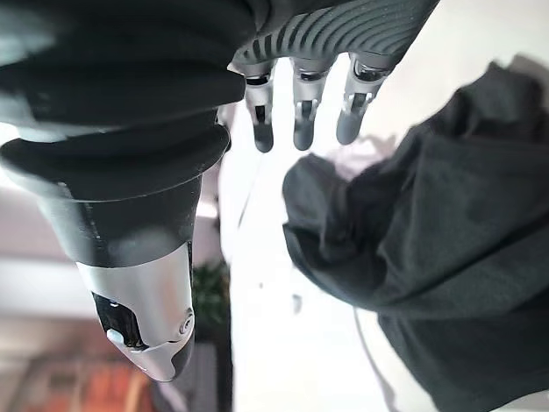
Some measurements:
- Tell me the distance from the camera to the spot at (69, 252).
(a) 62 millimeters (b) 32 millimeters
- (a)
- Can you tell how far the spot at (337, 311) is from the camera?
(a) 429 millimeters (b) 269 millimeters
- (a)
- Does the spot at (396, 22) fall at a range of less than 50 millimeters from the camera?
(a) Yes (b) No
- (b)
